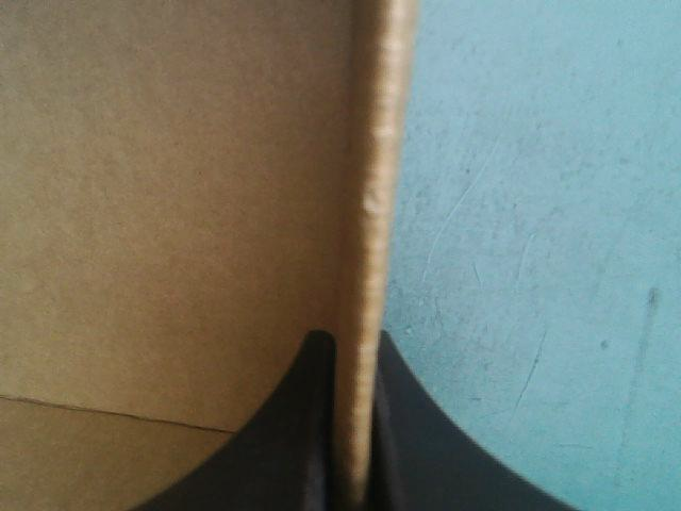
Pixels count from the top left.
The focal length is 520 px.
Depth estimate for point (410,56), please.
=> It's 28.4 centimetres away.
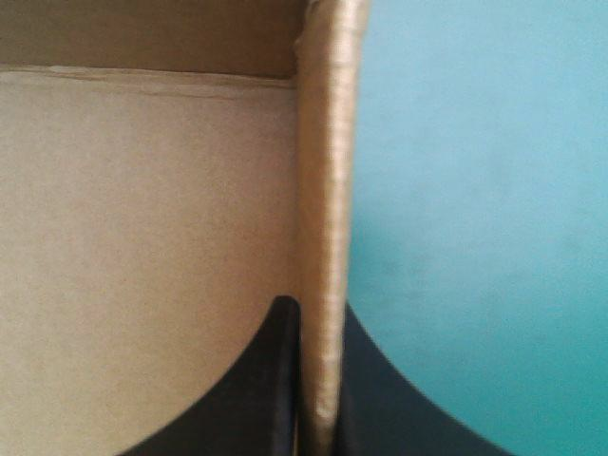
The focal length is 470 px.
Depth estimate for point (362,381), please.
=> It's 7.9 centimetres away.
